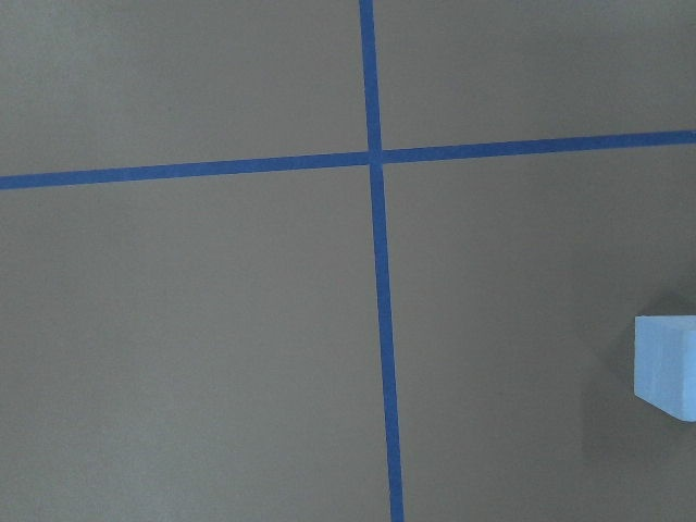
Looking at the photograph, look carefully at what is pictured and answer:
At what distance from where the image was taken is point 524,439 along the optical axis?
39.0 centimetres

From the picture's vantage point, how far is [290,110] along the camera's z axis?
384mm

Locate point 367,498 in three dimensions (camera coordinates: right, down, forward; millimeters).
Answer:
(15, 185, 395)

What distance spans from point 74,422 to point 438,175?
346 millimetres

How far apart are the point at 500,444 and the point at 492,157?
0.724ft

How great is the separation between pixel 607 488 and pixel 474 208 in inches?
9.49

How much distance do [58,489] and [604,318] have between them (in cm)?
45.0

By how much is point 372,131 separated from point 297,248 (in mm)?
106

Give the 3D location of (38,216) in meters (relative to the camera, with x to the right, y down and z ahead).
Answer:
(-0.242, -0.036, 0.393)

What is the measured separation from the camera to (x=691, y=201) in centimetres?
37.8

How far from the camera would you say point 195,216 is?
39.0 centimetres

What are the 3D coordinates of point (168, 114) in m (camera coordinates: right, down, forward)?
(-0.138, -0.114, 0.387)

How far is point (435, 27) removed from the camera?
0.379 meters

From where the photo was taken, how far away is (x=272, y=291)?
39.1 centimetres

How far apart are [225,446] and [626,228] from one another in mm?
351

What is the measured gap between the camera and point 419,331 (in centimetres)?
38.9

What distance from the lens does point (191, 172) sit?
389 mm

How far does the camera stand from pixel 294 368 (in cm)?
39.3
